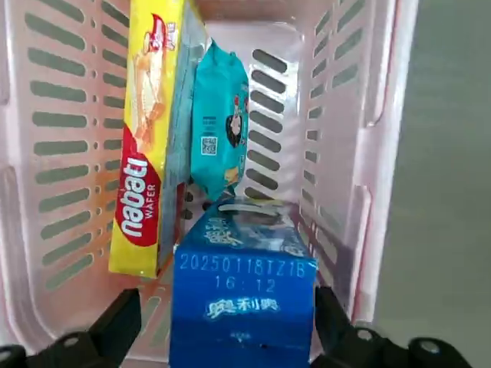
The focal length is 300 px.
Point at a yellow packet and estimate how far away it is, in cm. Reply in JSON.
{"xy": [166, 27], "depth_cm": 17.9}
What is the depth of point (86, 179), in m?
0.21
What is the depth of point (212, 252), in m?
0.12
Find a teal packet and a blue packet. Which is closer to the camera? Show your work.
Teal packet: at (220, 101), depth: about 22.8 cm
Blue packet: at (246, 270), depth: about 11.8 cm
Comparison: 11.8 < 22.8
Closer: blue packet
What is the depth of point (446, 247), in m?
0.29
